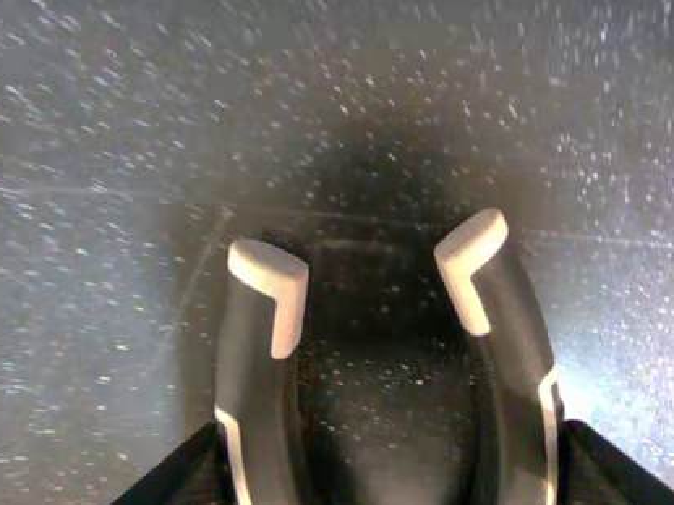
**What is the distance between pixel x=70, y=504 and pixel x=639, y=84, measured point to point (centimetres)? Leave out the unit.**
13.1

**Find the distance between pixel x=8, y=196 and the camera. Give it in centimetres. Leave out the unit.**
9.6

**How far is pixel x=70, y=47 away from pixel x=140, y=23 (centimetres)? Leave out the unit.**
1.2

